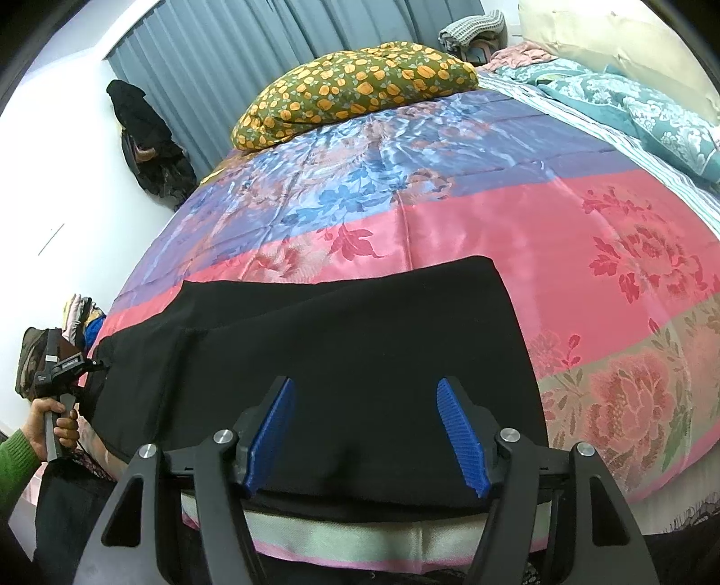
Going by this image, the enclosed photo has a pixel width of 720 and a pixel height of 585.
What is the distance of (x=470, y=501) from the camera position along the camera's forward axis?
113mm

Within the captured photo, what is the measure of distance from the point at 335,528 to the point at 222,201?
2.394 feet

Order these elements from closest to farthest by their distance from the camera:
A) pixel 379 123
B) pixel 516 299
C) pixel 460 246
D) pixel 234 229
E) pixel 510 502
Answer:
pixel 510 502 < pixel 516 299 < pixel 460 246 < pixel 234 229 < pixel 379 123

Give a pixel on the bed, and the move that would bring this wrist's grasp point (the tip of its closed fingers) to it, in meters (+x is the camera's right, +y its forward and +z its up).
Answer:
[518,225], offset (0.152, 0.105, 0.117)

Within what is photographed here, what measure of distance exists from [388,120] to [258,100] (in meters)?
0.563

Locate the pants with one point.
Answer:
(342,356)

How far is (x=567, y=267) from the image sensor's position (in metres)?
0.184

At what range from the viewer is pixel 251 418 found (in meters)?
0.088

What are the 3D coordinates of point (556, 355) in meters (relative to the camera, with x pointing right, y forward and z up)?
(0.125, 0.146, -0.031)

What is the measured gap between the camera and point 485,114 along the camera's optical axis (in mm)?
493

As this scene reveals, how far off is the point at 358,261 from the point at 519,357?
175mm

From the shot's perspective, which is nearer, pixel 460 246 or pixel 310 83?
pixel 460 246

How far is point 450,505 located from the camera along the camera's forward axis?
0.375ft

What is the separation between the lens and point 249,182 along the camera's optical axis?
64.4 cm

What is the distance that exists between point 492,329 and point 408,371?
0.059 meters

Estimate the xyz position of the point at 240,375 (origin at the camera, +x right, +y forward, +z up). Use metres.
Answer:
(-0.098, 0.203, -0.054)

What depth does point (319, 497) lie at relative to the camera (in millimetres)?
137

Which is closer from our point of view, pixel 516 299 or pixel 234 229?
pixel 516 299

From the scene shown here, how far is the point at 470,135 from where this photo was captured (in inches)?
16.85
